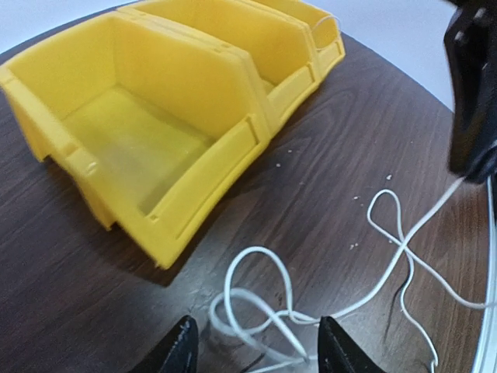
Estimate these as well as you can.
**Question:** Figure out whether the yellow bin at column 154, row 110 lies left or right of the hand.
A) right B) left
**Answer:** B

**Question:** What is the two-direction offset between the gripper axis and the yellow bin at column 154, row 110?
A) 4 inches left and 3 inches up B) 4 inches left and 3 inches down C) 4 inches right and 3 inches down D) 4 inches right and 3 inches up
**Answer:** A

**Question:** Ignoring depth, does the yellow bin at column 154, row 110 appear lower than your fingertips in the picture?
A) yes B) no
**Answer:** B

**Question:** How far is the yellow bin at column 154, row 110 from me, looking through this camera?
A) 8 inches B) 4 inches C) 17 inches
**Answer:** A

